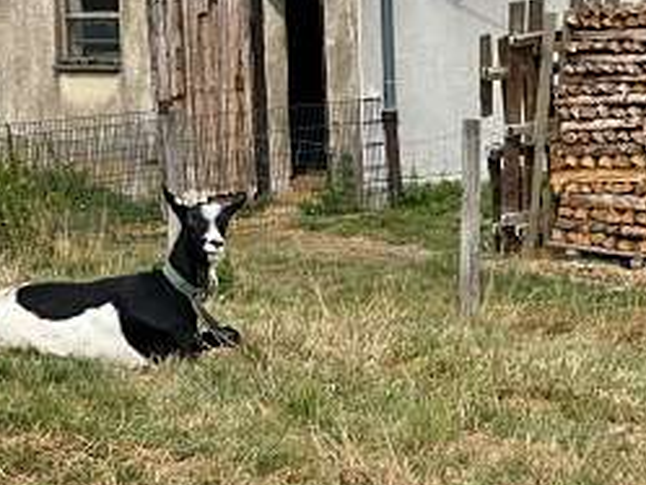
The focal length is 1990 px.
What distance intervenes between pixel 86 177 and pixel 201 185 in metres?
1.34

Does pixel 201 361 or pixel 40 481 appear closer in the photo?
pixel 40 481

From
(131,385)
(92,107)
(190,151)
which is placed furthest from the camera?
(92,107)

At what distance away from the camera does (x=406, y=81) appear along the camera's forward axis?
18152 millimetres

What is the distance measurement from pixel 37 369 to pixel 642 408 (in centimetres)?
264

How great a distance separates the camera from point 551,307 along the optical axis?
12478mm

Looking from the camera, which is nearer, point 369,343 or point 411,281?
point 369,343

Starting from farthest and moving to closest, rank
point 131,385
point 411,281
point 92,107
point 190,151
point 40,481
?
point 92,107, point 190,151, point 411,281, point 131,385, point 40,481

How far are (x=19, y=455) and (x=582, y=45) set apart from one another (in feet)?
29.6

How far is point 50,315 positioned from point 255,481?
2.86m

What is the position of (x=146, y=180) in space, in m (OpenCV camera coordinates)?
(-1.65, -0.59, 18.81)

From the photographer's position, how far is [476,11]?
1847cm

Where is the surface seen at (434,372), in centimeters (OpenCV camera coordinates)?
(51, 59, 911)

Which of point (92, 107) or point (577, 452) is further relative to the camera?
point (92, 107)

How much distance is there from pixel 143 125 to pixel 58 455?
1268 centimetres

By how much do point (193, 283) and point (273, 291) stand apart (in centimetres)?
324

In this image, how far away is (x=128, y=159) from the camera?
1966 centimetres

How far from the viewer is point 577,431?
7809 mm

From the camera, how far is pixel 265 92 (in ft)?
62.5

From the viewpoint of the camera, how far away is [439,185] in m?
18.3

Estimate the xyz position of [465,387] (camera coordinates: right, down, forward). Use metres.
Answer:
(0.62, 0.63, 8.63)

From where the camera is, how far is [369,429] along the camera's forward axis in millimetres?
7658

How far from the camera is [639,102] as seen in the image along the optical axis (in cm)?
1503
